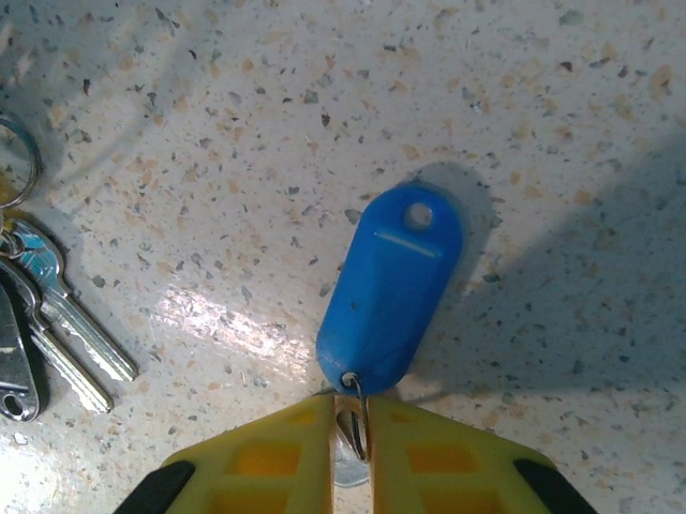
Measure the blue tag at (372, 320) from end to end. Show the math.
True span: about 4.9 cm
Edge pixels: (341, 393), (431, 189)
Apparent span = sqrt((431 - 341)^2 + (393 - 189)^2) = 223 px
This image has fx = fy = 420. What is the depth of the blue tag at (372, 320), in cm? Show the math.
Distance = focal length * true span / apparent span = 420 * 4.9 / 223 = 9.2 cm
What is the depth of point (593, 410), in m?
0.089
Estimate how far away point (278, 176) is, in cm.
9.3
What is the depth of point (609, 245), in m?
0.082
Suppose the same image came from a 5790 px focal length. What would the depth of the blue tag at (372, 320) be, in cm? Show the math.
Distance = focal length * true span / apparent span = 5790 * 4.9 / 223 = 127.2 cm
